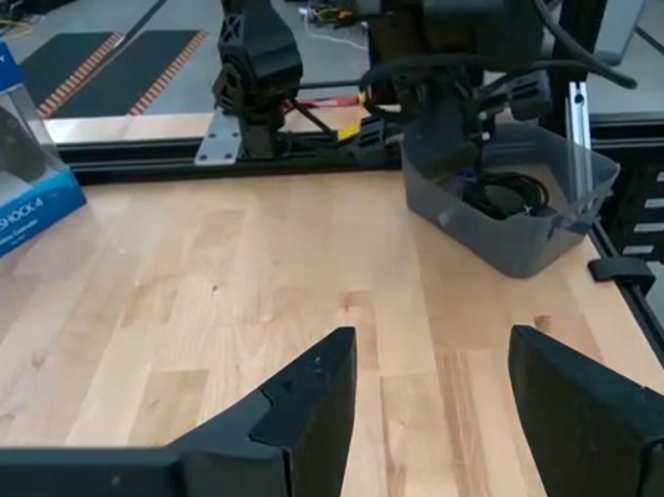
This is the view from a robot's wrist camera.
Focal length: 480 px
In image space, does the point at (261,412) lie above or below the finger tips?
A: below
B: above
A
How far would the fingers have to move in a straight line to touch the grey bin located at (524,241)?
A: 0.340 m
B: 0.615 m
A
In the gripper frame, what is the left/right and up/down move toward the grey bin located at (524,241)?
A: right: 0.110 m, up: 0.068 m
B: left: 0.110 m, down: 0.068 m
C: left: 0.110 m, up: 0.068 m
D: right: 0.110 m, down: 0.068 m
D
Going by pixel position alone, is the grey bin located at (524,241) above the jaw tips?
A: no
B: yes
B
